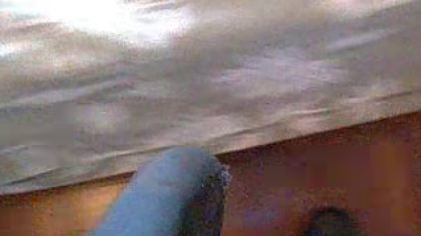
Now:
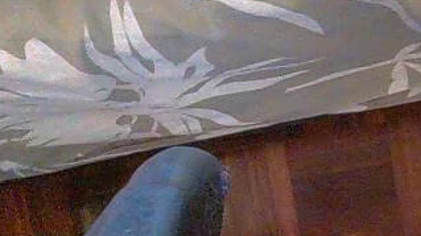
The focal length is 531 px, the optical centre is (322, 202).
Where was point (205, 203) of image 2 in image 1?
on the gripper
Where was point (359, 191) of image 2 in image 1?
out of view
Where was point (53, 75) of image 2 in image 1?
out of view
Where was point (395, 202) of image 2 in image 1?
out of view
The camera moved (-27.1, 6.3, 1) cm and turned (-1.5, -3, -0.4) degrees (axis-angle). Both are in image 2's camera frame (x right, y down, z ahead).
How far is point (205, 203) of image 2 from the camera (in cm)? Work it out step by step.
Same point in image 1: it moves with the camera, so can't triangulate
Depth ≈ 8.7 cm
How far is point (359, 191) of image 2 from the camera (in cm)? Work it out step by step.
Same point in image 1: out of view, so can't triangulate
Depth ≈ 69.1 cm
